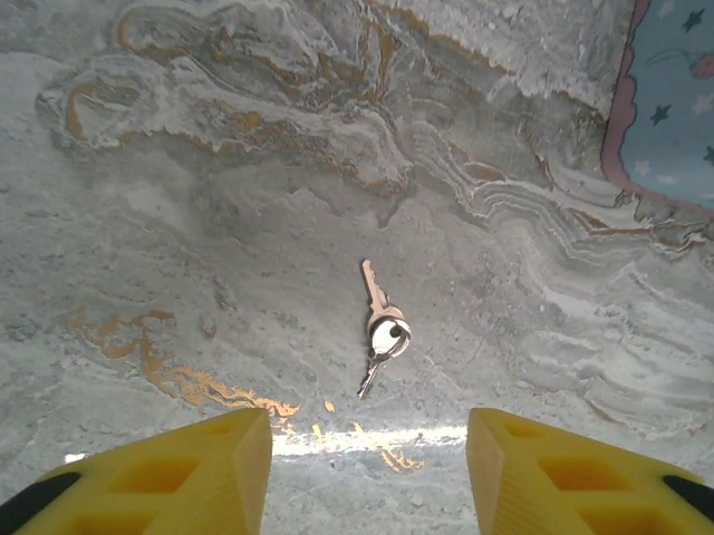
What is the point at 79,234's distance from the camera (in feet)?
0.382

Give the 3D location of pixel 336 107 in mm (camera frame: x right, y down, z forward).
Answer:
(-6, -49, 134)

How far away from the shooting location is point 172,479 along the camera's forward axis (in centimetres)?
7.4

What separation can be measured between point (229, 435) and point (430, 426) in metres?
0.099

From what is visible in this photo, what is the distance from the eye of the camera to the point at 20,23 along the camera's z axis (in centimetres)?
10.7

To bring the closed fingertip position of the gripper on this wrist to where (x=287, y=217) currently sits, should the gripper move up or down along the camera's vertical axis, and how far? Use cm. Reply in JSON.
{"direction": "up", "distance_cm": 5.0}

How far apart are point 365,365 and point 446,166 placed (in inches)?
2.85

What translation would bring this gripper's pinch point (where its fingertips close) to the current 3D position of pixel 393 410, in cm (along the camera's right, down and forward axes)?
(1.2, 1.5, 5.9)

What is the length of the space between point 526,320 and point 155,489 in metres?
0.137

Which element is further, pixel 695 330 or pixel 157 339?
pixel 695 330

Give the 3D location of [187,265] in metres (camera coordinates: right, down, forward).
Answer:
(-0.048, -0.001, 0.126)

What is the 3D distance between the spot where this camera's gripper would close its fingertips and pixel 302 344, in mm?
51

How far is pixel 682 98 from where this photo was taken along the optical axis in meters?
0.142

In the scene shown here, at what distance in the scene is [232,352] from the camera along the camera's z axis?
5.23 inches

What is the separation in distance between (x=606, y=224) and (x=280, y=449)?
0.149m

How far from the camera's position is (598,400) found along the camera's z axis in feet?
0.597

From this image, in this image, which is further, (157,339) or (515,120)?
(515,120)

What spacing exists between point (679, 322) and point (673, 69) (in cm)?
10.8

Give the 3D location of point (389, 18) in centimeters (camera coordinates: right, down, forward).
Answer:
(1.1, -7.8, 13.6)

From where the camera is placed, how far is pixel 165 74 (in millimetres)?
118

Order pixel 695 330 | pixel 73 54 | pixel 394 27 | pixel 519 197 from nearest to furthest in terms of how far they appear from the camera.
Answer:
pixel 73 54
pixel 394 27
pixel 519 197
pixel 695 330

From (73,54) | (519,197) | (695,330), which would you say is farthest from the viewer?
(695,330)

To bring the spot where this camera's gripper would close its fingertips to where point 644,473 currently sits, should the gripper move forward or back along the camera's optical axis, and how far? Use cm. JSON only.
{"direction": "back", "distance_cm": 2.9}

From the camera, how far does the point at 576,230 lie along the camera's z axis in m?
0.168

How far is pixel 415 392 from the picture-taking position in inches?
6.08

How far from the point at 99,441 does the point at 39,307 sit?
4.2 cm

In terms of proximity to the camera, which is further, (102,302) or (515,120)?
(515,120)
